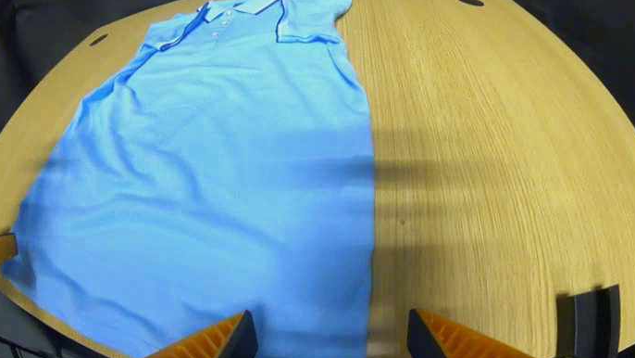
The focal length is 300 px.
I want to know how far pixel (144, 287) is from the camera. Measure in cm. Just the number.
16.5
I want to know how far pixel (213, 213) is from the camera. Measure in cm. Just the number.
19.5
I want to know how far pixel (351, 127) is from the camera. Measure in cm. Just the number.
22.8
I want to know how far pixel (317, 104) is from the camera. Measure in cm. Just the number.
24.9
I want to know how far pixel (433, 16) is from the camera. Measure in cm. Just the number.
35.6
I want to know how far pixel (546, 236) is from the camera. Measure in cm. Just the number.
16.5
